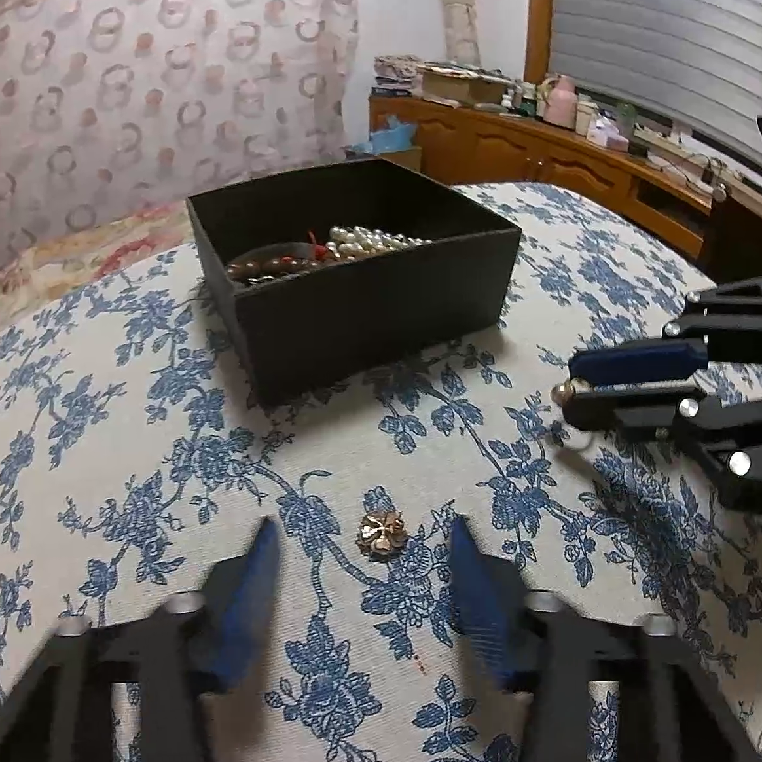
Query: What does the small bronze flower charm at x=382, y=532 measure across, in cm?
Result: 1.6
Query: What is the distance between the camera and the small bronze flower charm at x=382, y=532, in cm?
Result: 12.6
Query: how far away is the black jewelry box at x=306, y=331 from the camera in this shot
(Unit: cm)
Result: 14.2
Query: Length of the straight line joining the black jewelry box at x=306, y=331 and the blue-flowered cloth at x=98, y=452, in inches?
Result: 4.2
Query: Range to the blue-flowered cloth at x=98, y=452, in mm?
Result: 148
